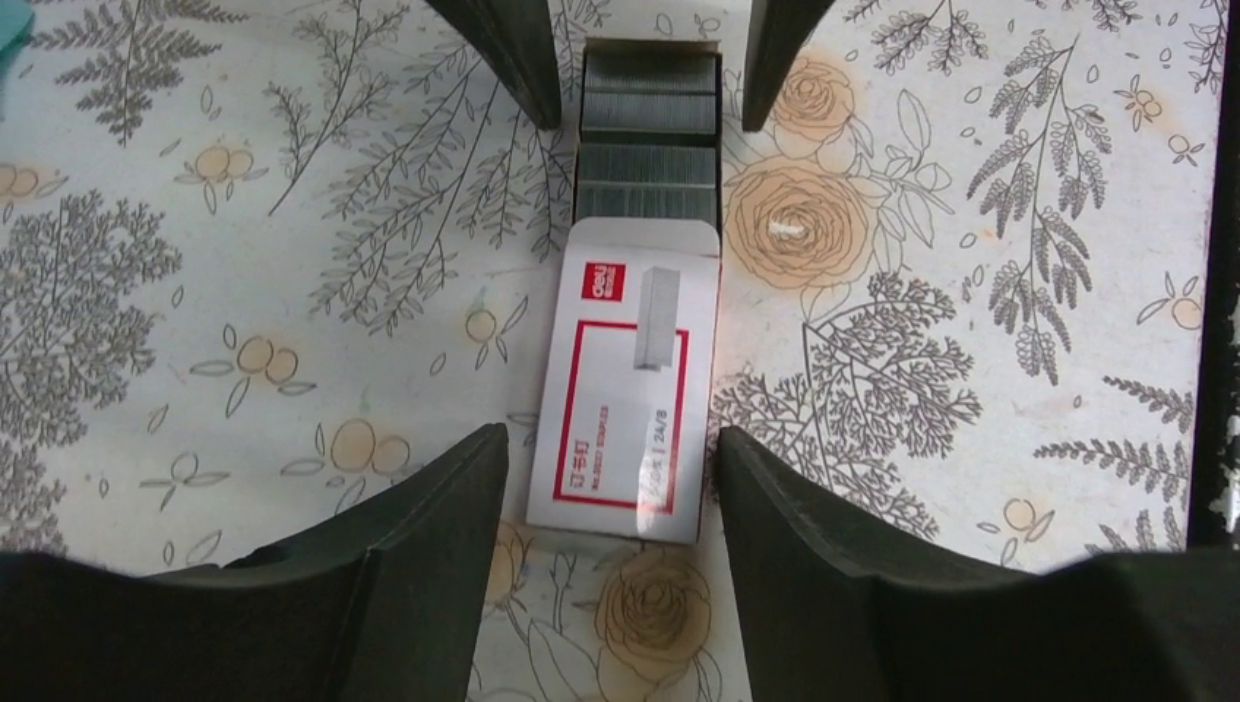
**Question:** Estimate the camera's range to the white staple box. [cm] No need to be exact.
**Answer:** 14 centimeters

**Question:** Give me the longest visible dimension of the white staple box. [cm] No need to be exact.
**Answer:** 8 centimeters

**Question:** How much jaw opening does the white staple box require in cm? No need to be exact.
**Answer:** 4 centimeters

